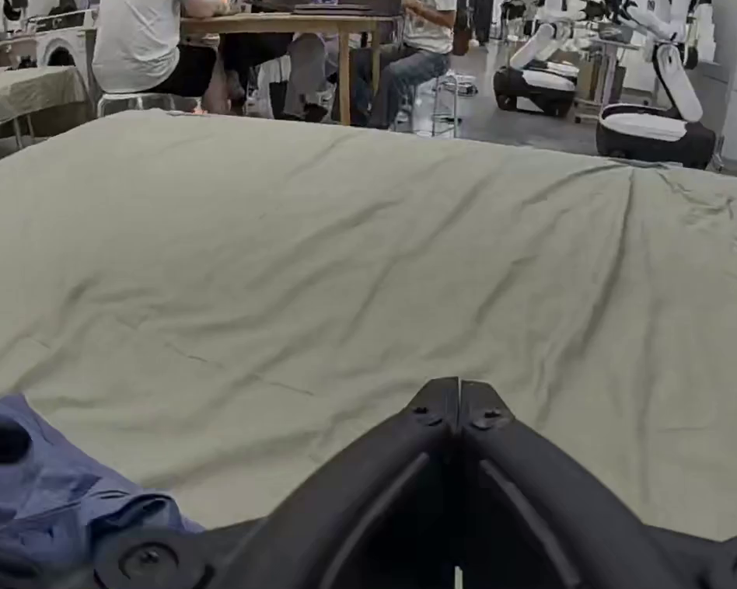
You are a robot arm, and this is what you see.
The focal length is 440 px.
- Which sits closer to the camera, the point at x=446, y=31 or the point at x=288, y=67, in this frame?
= point at x=446, y=31
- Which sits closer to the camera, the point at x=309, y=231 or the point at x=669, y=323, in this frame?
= point at x=669, y=323
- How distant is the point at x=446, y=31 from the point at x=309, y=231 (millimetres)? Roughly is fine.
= 1981
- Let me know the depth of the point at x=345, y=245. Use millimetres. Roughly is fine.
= 578
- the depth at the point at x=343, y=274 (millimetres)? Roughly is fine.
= 524
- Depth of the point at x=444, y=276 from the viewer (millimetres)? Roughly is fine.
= 518
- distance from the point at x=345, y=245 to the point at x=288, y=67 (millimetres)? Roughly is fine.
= 2611
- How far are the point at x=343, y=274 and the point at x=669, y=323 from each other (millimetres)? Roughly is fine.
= 381
